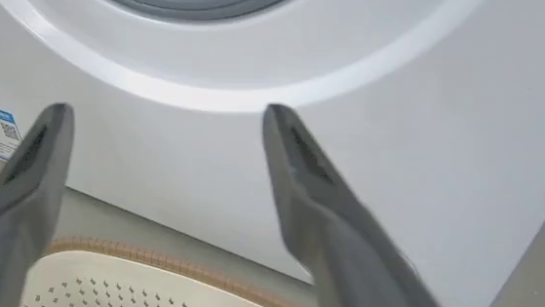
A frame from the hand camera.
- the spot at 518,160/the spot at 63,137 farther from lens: spot at 518,160
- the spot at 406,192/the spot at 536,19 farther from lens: spot at 406,192
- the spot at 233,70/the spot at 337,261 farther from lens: spot at 233,70
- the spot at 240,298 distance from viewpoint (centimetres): 41
